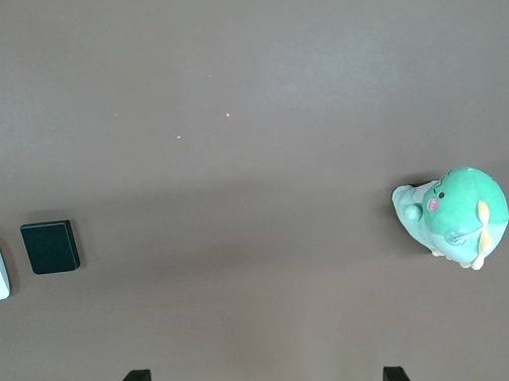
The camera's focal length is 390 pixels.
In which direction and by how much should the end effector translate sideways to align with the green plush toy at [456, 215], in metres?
Right: 0.214 m

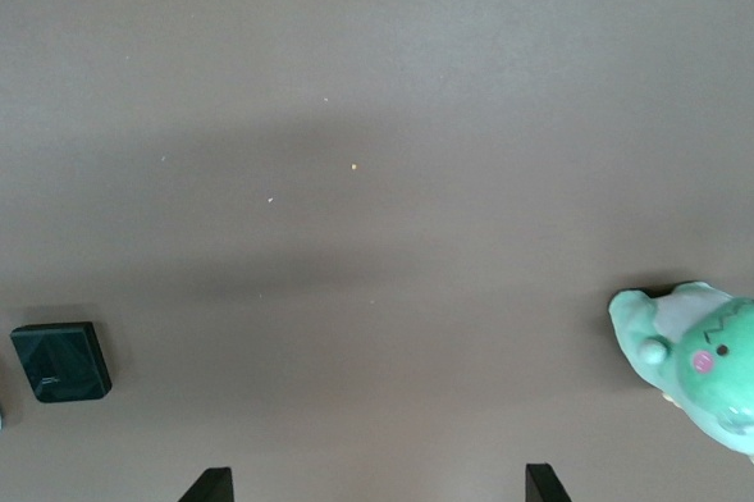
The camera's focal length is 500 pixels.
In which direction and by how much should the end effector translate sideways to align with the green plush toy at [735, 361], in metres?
Right: 0.246 m

